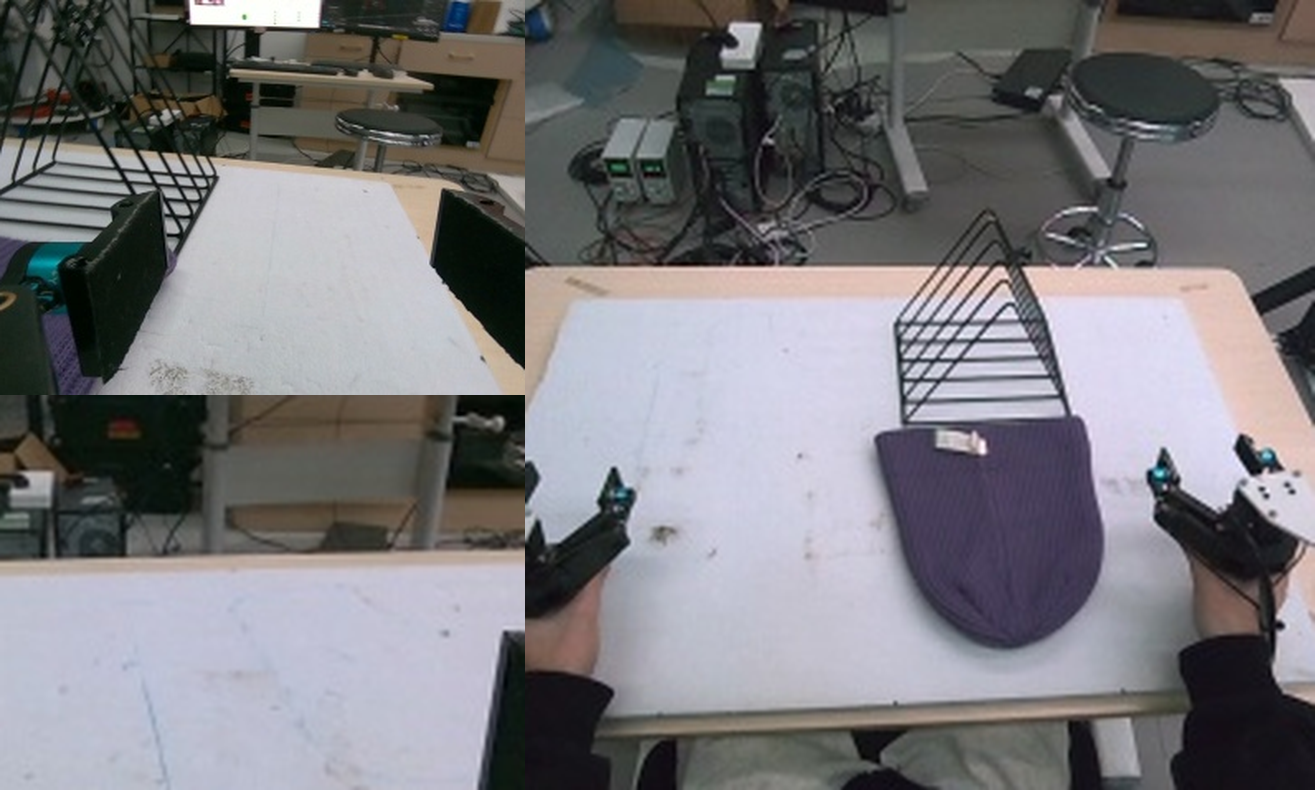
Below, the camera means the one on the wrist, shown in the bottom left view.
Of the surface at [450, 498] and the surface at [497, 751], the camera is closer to the surface at [497, 751].
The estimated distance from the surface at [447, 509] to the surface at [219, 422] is 1.2 metres.
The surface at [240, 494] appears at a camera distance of 2.0 metres.
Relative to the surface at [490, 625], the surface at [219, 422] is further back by 1.4 metres.
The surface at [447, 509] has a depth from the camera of 2.7 metres.
